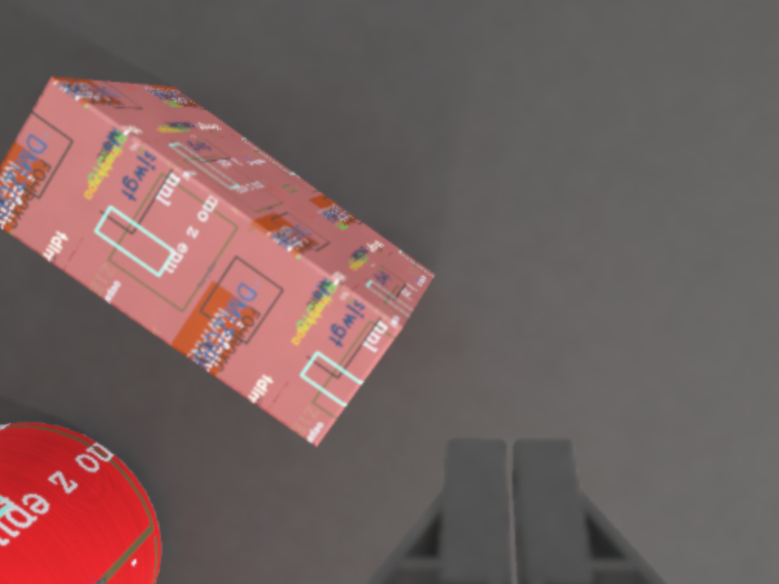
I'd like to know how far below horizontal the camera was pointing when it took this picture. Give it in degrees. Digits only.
76
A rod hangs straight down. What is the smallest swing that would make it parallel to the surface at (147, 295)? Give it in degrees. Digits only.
90
